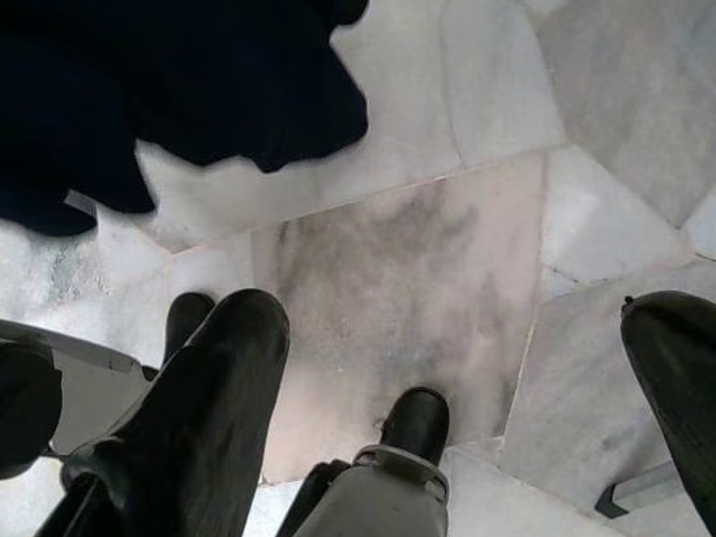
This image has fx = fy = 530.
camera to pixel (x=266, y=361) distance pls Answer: 8.6 centimeters.
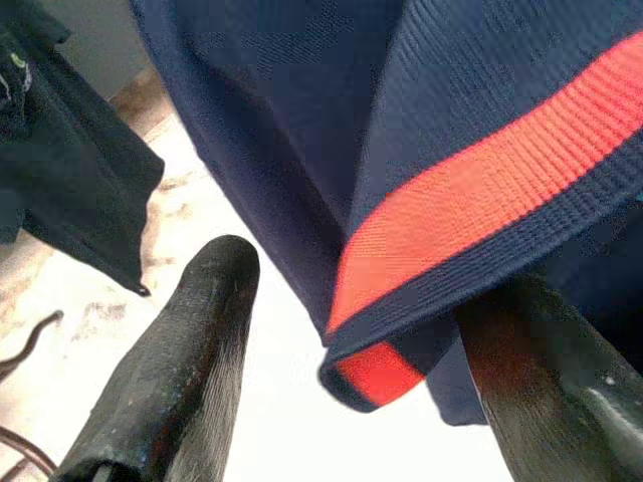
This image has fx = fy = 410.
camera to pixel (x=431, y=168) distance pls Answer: 6.5 centimeters.
